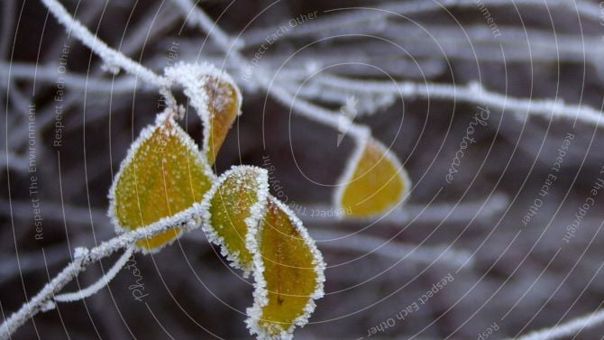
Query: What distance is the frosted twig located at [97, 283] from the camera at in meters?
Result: 0.194 m.
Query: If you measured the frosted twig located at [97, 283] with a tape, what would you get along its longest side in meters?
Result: 0.017 m.
